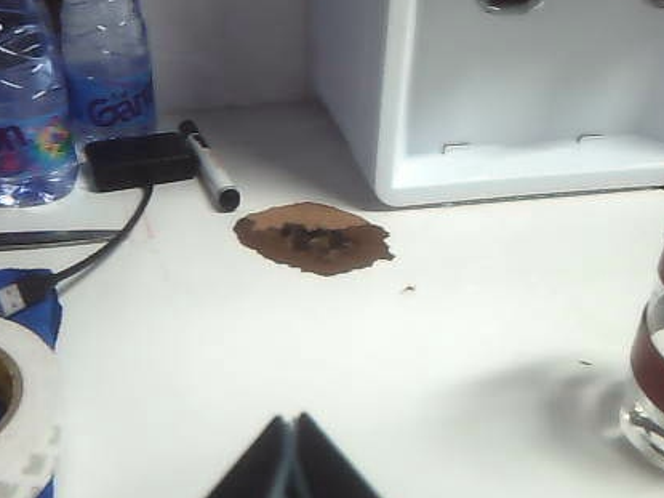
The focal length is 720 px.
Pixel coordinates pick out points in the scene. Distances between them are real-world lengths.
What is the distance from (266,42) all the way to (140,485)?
0.450 m

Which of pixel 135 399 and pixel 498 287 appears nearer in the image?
pixel 135 399

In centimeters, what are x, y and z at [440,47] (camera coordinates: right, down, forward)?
(7.0, -13.1, 47.8)

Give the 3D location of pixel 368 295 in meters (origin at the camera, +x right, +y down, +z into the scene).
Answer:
(0.021, 0.027, 0.416)

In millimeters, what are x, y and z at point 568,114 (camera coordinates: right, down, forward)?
(169, -96, 536)

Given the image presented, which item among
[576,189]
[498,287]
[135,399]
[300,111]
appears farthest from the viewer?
[300,111]

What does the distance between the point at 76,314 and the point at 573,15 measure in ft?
1.196

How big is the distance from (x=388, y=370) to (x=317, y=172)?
0.223 m

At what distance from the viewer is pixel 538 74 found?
510mm

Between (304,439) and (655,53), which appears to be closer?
(304,439)

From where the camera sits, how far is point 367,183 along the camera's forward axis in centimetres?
52.8

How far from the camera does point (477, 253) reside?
45.4cm

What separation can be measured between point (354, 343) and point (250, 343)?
0.180 ft

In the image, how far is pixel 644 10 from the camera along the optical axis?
0.497m

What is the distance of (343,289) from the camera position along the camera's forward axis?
42.1 centimetres

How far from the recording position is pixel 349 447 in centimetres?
32.4

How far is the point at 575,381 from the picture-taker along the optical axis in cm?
36.2

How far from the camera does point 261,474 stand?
8.5 centimetres

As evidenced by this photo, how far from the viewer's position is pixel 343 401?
34.7cm

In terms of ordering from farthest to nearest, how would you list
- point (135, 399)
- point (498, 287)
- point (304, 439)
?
point (498, 287)
point (135, 399)
point (304, 439)

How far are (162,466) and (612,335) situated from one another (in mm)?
239

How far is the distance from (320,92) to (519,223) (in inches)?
9.27
